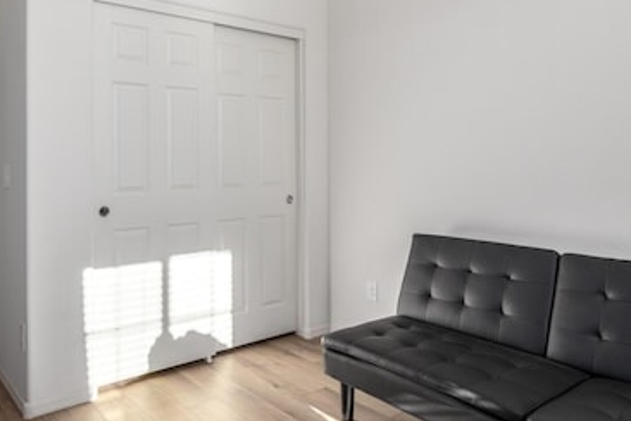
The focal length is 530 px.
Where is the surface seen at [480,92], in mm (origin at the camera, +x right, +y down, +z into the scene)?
(852, -637, 2959)

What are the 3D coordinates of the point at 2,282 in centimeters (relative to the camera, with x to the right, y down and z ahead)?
(-174, 41, 276)

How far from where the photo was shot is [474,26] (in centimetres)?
294

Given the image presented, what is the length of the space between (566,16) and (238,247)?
2151 millimetres

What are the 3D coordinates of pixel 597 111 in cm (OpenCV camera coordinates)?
(123, -46, 259)

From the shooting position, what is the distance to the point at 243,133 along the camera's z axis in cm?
337

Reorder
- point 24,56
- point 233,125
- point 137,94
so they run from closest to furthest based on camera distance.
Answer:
point 24,56 < point 137,94 < point 233,125

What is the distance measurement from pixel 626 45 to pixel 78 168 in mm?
2566

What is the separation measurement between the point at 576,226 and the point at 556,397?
88 cm

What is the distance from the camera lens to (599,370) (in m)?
2.38

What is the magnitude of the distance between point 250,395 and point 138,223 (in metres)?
1.09

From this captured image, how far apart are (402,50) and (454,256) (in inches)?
49.7

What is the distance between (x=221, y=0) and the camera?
122 inches

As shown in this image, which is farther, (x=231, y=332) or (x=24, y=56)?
(x=231, y=332)

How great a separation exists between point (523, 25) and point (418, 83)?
641 mm

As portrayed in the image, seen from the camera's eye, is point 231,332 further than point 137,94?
Yes

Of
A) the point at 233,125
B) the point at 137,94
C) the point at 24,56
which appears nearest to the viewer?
the point at 24,56

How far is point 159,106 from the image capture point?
2.88 m

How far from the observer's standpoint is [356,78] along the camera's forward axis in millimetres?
3558

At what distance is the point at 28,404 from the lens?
2.44m

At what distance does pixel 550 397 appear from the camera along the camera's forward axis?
2129 mm

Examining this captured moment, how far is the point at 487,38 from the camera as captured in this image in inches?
114

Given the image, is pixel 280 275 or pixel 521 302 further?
pixel 280 275
